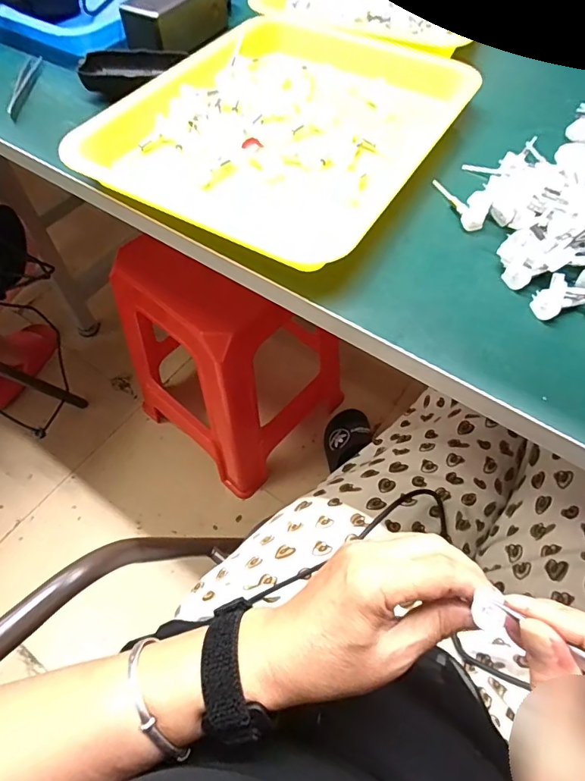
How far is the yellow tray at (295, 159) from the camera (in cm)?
41.9
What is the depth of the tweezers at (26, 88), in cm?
46.6
